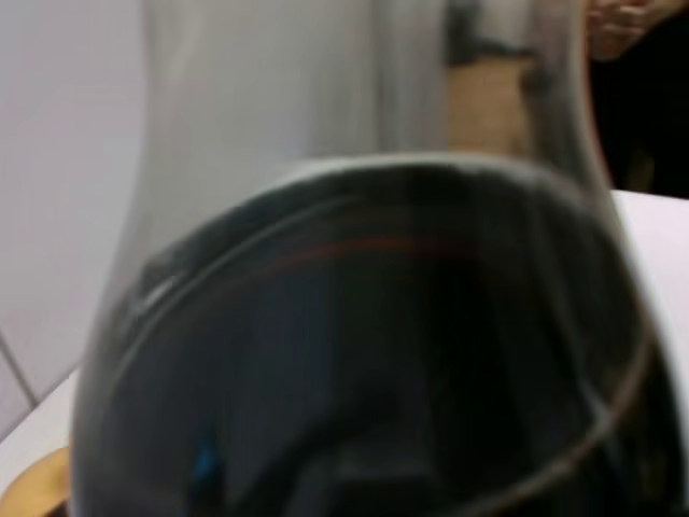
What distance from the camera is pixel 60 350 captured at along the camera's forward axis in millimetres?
401

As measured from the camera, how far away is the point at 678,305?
424 millimetres

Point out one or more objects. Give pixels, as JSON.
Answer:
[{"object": "bottle", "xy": [366, 355]}]
